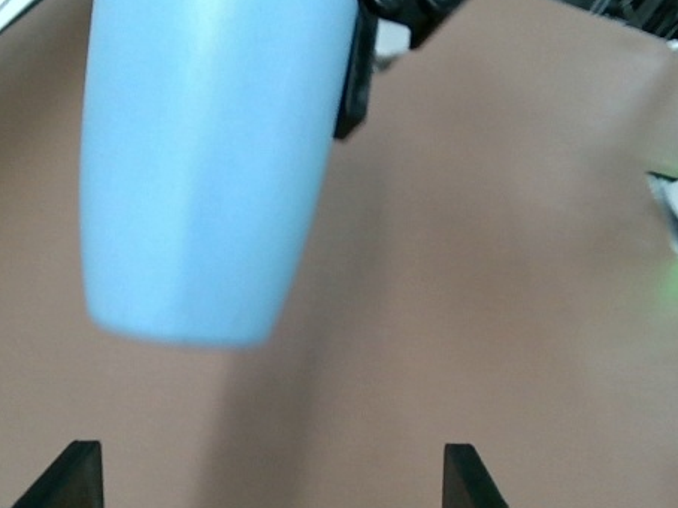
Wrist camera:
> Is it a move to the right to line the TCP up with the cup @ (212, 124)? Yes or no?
No.
